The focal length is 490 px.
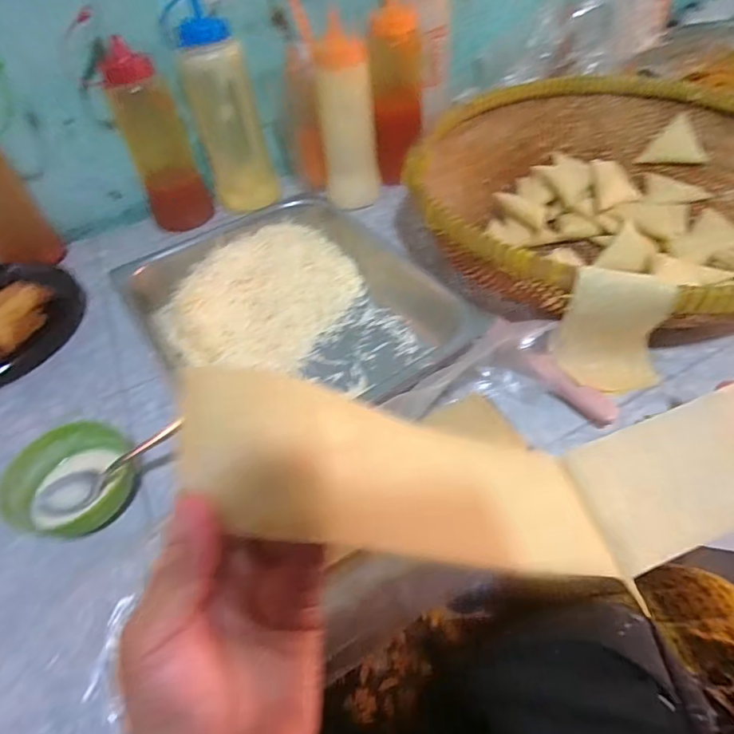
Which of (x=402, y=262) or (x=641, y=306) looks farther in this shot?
(x=402, y=262)

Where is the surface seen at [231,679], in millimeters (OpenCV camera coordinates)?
(-51, 118, 183)

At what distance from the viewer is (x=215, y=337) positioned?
477mm

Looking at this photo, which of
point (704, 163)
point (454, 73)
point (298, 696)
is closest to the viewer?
point (298, 696)

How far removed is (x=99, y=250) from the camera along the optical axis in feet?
2.146

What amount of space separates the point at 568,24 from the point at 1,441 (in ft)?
2.655

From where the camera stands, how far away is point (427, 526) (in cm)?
20.5

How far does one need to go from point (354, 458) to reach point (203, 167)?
59.9 cm

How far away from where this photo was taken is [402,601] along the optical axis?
13.78 inches

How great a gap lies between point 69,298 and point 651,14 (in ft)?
2.718

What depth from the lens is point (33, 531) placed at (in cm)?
38.0

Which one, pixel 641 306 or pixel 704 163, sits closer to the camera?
pixel 641 306

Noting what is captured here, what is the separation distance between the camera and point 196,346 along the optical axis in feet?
1.578

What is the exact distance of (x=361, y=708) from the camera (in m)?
0.367

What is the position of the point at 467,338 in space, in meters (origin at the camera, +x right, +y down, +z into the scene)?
(0.086, -0.024, 0.417)

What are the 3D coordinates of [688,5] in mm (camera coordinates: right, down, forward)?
(617, -694, 933)

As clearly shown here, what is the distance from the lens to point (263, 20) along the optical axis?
2.136 ft

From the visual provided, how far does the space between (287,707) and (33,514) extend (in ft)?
0.990

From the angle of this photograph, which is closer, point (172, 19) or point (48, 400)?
point (48, 400)

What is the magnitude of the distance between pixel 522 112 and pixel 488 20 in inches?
8.28

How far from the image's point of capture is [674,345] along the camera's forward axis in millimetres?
458

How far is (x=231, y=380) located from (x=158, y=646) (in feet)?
0.325

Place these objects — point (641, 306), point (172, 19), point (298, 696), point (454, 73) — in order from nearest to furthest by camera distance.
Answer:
point (298, 696), point (641, 306), point (172, 19), point (454, 73)
